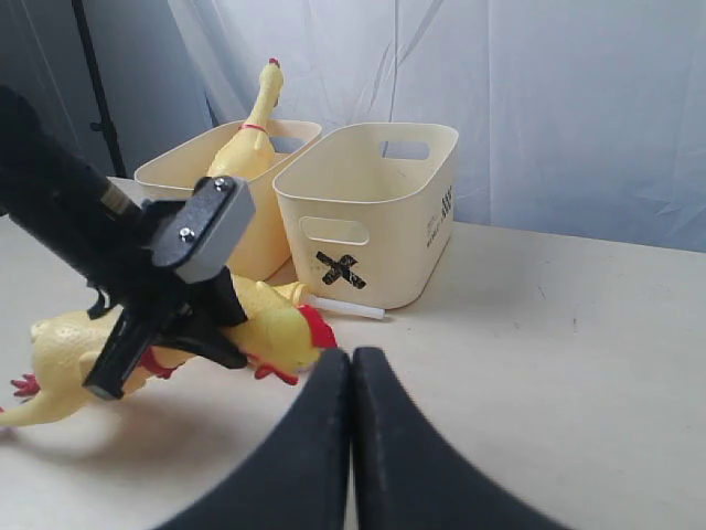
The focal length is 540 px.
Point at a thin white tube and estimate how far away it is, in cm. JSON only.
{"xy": [348, 310], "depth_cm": 61.9}
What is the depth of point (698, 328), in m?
0.540
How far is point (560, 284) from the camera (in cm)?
62.9
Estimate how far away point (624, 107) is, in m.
0.723
